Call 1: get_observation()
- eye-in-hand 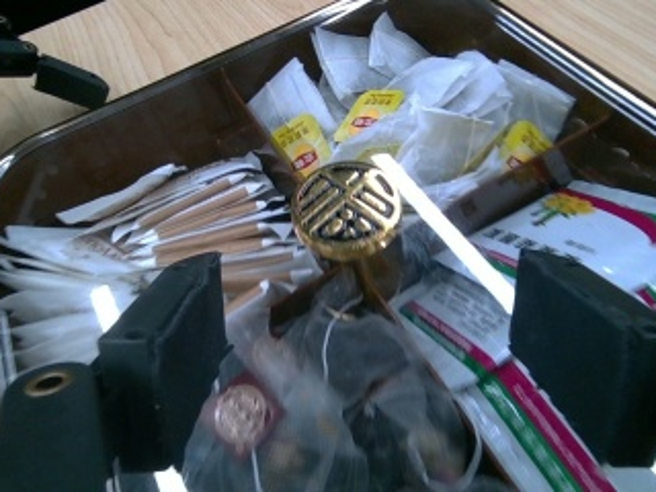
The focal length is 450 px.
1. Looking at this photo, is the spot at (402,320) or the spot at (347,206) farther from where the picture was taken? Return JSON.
{"value": "spot at (402,320)"}
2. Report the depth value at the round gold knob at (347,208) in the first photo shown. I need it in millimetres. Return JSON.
{"value_mm": 131}
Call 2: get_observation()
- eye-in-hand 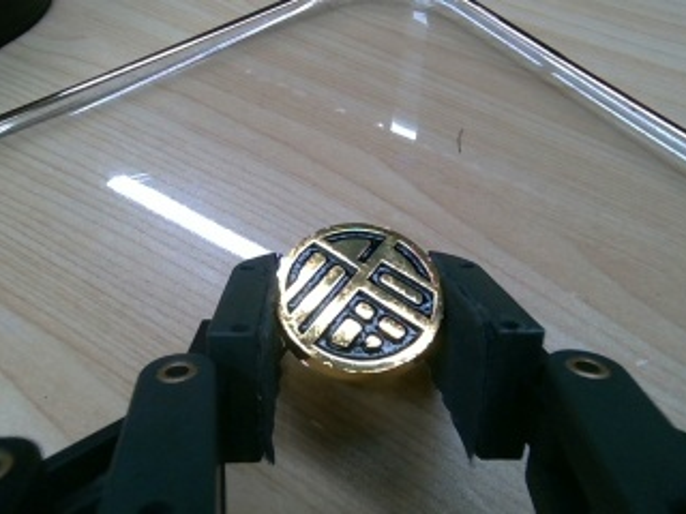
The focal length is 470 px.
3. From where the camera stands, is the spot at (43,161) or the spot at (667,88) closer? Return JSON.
{"value": "spot at (43,161)"}
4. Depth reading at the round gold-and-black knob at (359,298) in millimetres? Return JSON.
{"value_mm": 86}
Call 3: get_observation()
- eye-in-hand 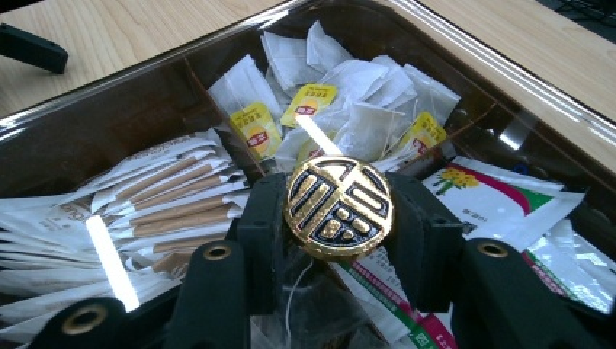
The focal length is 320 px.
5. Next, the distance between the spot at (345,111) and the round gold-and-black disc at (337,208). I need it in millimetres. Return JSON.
{"value_mm": 89}
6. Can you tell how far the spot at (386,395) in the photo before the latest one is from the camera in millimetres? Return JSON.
{"value_mm": 109}
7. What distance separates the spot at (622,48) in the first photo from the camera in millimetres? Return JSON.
{"value_mm": 274}
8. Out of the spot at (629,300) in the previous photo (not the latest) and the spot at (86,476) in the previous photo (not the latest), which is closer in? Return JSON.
{"value": "spot at (86,476) in the previous photo (not the latest)"}
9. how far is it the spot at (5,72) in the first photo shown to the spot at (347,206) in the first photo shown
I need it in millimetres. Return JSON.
{"value_mm": 252}
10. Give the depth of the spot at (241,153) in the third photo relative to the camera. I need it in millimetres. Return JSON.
{"value_mm": 170}
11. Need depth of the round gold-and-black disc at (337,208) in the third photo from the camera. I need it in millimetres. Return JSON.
{"value_mm": 89}
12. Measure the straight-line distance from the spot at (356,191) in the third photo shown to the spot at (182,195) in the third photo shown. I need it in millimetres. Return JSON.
{"value_mm": 99}
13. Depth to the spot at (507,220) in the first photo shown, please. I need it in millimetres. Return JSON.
{"value_mm": 187}
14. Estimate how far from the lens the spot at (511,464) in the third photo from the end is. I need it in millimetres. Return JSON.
{"value_mm": 122}
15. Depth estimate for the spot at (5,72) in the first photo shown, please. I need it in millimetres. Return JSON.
{"value_mm": 261}
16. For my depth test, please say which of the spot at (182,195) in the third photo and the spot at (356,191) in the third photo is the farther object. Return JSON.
{"value": "spot at (182,195) in the third photo"}
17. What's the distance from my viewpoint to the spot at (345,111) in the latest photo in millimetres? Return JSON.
{"value_mm": 166}
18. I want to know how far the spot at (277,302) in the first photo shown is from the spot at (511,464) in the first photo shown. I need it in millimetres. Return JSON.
{"value_mm": 84}
